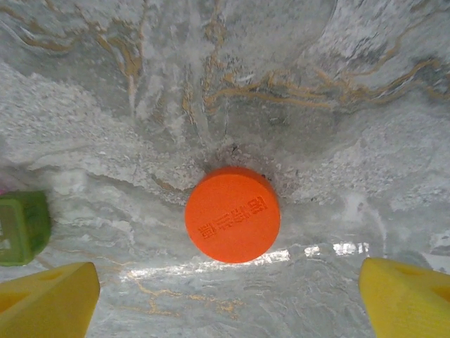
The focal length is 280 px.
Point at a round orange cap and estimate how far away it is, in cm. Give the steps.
Location: (232, 214)
Edge pixels: (185, 214), (279, 214)
Apparent size = 279 - 185 = 94 px
Actual size: about 4.9 cm
Distance from the camera = focal length * actual size / apparent size = 280 * 4.9 / 94 = 14.6 cm
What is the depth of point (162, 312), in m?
0.183
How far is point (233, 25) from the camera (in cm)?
14.0
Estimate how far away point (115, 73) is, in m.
0.152
